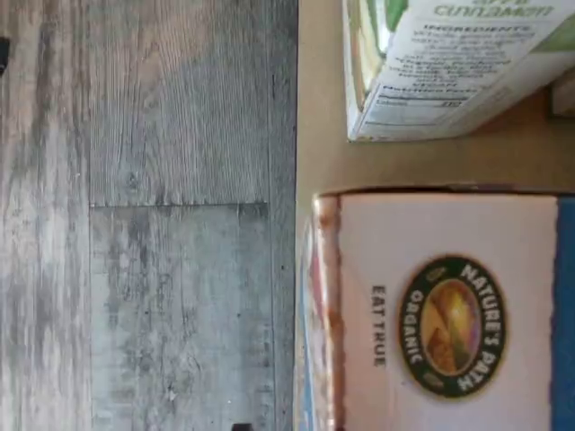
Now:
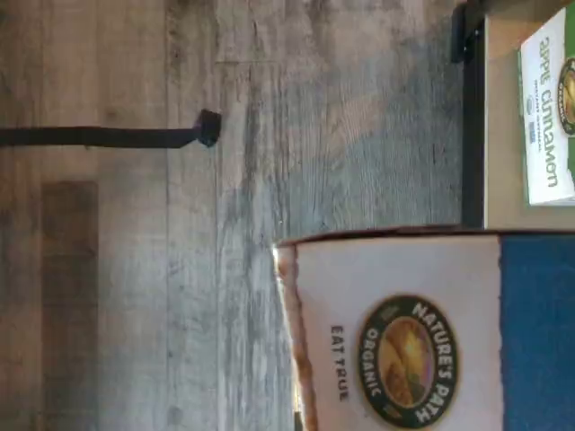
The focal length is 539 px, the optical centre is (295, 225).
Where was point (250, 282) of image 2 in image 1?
[40, 252]
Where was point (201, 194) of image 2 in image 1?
out of view
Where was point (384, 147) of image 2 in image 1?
[211, 78]
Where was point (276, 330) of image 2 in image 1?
[72, 312]
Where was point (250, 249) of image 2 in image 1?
[40, 209]
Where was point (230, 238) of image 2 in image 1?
[17, 196]
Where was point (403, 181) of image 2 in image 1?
[235, 122]
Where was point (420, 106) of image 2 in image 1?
[256, 23]
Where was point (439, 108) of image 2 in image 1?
[281, 26]
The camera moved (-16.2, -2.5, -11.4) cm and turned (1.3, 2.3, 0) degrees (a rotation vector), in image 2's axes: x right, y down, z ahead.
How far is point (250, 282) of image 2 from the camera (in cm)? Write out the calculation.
In image 1: (40, 252)
Lens distortion: small
Without the rotation = (40, 252) rotated by (-1.3, -2.3, 0) degrees = (13, 265)
Parallax in x = 13 - 250 = -237 px
Pixels from centre = 13 - 295 = -282 px
Depth = (focal length * move right - pixels from centre * move ahead) / parallax = (539 * (-16.2) - (-282) * (-11.4)) / (-237) = (-8731.8 - 3214.8) / (-237) = -11946.6 / (-237) = 50.4 cm
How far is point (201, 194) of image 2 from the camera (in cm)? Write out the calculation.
In image 1: out of view, so can't triangulate
Depth by eye ≈ 51.8 cm
